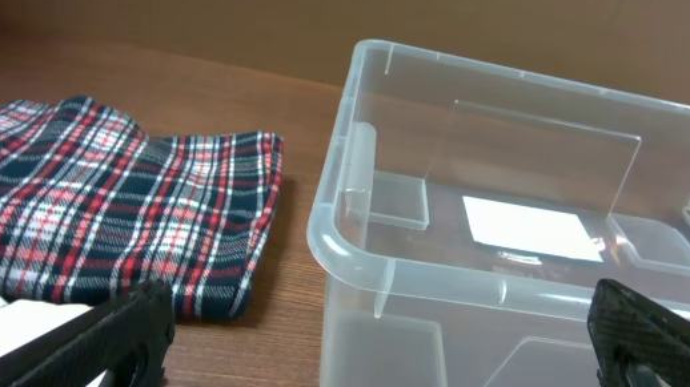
Determine whether the garment located at (104, 208) is within 400 mm of the end-effector fingertips. (yes/no) -> yes
